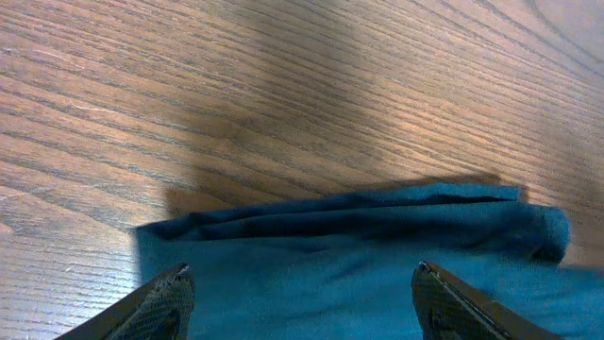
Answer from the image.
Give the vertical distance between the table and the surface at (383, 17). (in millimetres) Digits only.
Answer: 0
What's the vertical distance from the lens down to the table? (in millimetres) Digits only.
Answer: 180
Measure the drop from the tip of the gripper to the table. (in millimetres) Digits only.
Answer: 85
